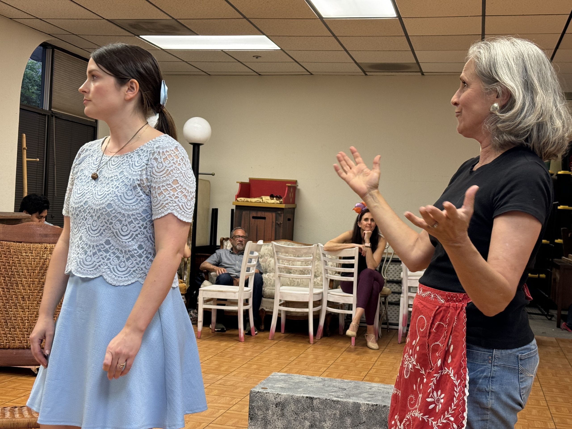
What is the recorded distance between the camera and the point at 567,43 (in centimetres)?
580

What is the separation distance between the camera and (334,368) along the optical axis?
4.76 m

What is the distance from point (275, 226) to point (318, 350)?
2.52 meters

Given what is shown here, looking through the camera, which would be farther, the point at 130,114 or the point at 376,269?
the point at 376,269

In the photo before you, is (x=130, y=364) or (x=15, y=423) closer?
(x=130, y=364)

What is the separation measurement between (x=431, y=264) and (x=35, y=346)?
99cm

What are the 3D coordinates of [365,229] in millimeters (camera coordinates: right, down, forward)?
(812, 151, 5992)

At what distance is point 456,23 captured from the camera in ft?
17.6

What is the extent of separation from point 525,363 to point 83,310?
97cm

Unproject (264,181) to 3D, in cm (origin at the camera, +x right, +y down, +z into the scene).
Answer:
(-30, -46, 827)

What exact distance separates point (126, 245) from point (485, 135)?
0.85 m

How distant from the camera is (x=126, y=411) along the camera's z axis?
4.43 ft

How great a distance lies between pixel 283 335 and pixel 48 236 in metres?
4.27

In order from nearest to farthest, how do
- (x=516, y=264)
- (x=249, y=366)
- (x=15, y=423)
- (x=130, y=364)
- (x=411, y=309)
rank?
(x=516, y=264)
(x=130, y=364)
(x=15, y=423)
(x=249, y=366)
(x=411, y=309)

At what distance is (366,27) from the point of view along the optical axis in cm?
567

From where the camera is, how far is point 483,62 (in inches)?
45.9

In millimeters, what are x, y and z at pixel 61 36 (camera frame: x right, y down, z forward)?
(-2501, -1978, 6551)

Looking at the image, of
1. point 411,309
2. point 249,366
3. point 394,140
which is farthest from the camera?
point 394,140

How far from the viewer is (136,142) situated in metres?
1.48

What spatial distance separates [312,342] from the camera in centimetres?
574

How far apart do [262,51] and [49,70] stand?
2.52 metres

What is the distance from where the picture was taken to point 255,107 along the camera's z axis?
8406mm
